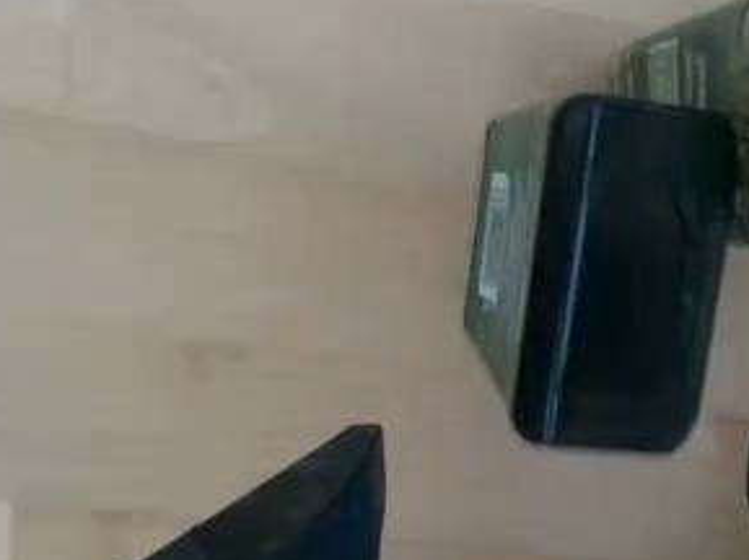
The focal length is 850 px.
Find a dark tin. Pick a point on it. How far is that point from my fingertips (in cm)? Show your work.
Where the fingertips would meet: pixel (585, 460), depth ≈ 10.9 cm
Dark tin: pixel (607, 270), depth ≈ 13.8 cm
Forward = object depth - fingertip depth = 13.8 - 10.9 = 2.9 cm
Right of the fingertips ≈ 0.6 cm
Down from the fingertips ≈ -2.6 cm
Total distance = √(forward² + right² + down²) = √(2.9² + 0.6² + (-2.6)²) = 3.9 cm
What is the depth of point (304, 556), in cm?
6.8
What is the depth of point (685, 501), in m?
0.226
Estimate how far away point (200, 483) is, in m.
0.208
